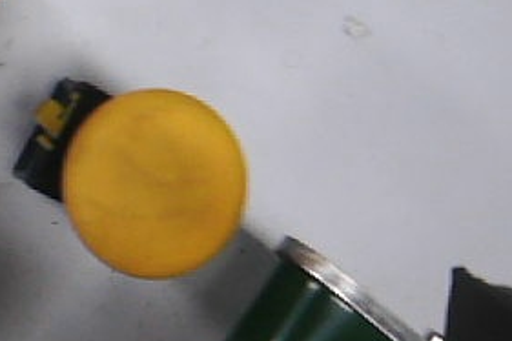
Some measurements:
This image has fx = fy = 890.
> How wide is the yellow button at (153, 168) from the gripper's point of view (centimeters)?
Around 3.8 centimeters.
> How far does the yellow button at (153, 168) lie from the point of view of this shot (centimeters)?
Around 17.8 centimeters.
